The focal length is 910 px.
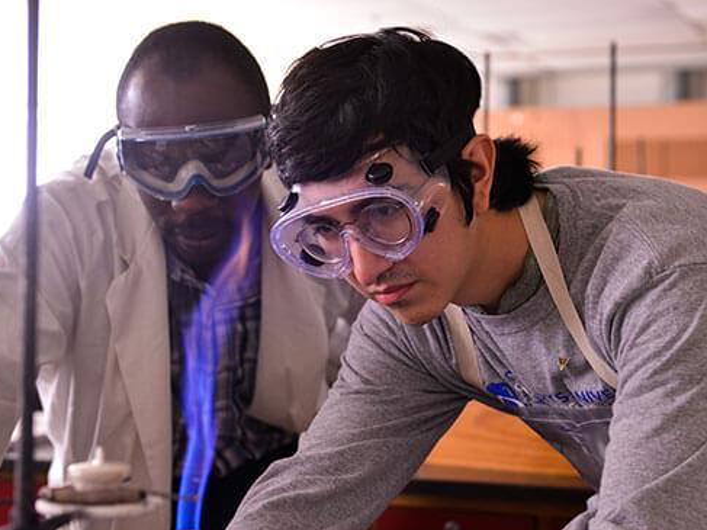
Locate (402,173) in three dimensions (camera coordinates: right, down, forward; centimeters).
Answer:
(6, -11, 111)

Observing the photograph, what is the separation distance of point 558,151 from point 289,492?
918cm

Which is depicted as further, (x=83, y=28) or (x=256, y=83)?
(x=83, y=28)

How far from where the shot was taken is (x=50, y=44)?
6244 mm

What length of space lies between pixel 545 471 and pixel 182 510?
1172 millimetres

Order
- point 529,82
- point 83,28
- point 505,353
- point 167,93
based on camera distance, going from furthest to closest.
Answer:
point 529,82
point 83,28
point 167,93
point 505,353

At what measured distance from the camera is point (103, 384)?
5.42 feet

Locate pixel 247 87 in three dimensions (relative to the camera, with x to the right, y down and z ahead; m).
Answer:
(-0.19, -0.31, 1.60)

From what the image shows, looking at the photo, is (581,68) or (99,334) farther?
(581,68)

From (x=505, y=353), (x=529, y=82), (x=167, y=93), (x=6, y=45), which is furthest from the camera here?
(x=529, y=82)

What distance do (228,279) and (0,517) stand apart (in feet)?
3.75

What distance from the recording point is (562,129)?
10121 millimetres

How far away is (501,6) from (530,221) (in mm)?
6217

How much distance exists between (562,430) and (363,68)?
632 millimetres

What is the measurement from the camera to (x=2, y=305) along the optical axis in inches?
59.2

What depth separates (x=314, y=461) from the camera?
4.42 ft

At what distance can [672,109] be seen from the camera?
31.7ft

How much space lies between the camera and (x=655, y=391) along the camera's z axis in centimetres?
97

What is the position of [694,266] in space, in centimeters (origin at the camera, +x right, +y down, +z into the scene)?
(37, 0, 99)

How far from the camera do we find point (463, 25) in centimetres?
777

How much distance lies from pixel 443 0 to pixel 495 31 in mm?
1310

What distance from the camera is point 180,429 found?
5.63 ft
